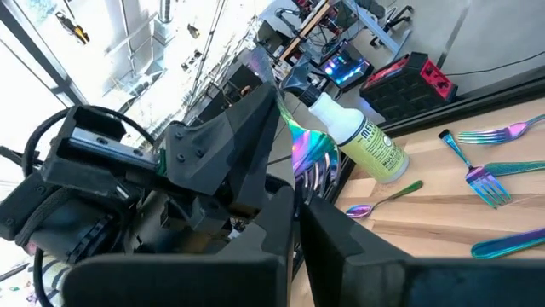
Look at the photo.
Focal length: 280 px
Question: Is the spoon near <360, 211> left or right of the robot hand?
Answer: right

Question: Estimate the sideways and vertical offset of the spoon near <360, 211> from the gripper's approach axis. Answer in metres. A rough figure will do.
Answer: 0.14 metres right, 0.21 metres down

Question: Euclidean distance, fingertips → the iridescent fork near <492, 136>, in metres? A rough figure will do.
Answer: about 0.37 metres

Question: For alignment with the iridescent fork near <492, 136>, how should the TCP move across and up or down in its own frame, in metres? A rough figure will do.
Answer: 0.27 metres right, 0.05 metres down

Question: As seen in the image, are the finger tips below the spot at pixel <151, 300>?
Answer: no

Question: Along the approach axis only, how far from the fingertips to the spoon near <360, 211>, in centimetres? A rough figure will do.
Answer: about 31 centimetres

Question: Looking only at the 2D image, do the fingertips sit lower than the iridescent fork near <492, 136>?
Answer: yes

